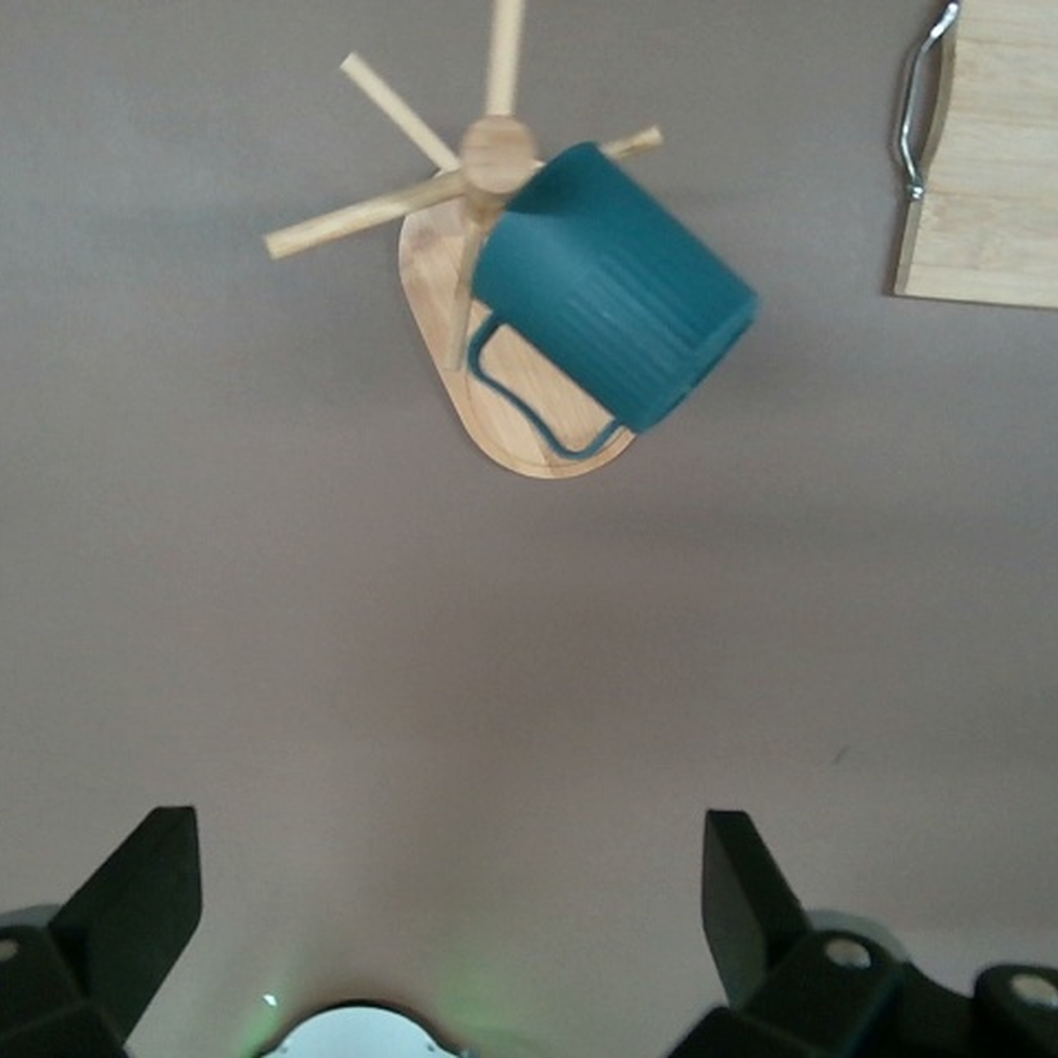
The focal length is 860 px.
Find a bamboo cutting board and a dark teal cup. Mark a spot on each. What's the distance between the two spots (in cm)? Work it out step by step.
Bamboo cutting board: at (999, 232), depth ~ 56.4 cm
Dark teal cup: at (589, 270), depth ~ 31.9 cm
Offset in the image plane ~ 31.5 cm
Depth offset = 56.4 - 31.9 = 24.5 cm
Total distance = sqrt(offset in the image plane**2 + depth offset**2) = sqrt(31.5**2 + 24.5**2) = 39.9 cm
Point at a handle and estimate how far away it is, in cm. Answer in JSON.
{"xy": [911, 164], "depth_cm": 55.6}
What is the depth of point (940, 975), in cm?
76.6
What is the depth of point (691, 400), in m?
0.600
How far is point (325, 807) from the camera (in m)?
0.676
